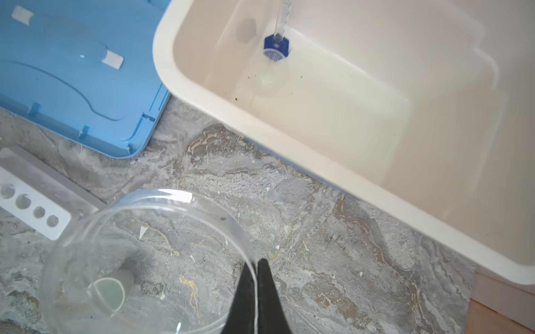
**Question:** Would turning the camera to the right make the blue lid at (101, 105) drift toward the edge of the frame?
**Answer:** Yes.

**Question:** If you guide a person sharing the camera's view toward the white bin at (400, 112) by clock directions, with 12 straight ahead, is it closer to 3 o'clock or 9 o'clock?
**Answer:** 3 o'clock.

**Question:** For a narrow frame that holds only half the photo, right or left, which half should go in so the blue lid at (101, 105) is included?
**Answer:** Left.

